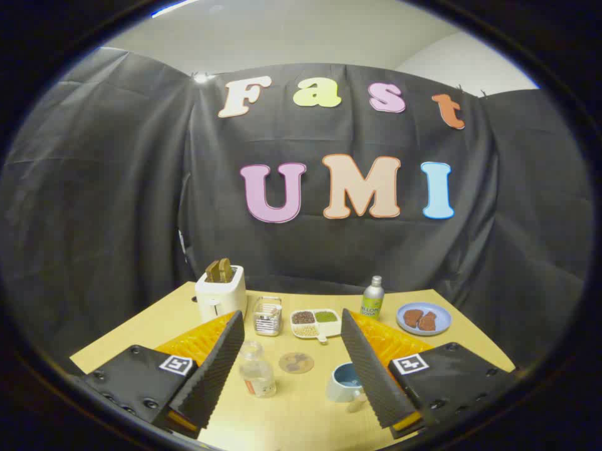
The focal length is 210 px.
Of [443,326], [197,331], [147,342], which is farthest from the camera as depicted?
[443,326]

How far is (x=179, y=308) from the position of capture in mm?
577

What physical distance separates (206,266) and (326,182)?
27.84 inches

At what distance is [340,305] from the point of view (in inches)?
25.53

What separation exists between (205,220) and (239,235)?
0.18 meters

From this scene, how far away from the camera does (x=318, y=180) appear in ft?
2.77

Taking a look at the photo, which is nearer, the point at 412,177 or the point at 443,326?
the point at 443,326

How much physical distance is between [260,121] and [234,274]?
798 millimetres

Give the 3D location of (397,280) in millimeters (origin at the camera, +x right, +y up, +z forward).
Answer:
(438, -283, 823)

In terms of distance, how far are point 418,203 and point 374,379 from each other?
909mm

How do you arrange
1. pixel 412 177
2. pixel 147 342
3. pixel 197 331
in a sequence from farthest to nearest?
pixel 412 177
pixel 147 342
pixel 197 331

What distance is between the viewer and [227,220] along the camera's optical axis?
887mm

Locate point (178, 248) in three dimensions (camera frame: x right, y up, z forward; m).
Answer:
(-0.586, -0.123, 0.853)

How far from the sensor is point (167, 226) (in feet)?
2.55

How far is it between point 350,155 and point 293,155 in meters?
0.24

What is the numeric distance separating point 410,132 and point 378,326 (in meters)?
1.03

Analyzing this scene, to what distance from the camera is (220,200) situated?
0.88m

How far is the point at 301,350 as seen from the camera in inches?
16.72

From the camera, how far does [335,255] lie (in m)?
0.86

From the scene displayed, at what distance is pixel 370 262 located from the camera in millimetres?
842

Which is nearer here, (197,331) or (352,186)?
(197,331)

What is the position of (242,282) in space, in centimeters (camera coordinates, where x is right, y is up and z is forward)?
(-18.3, -20.6, 60.5)
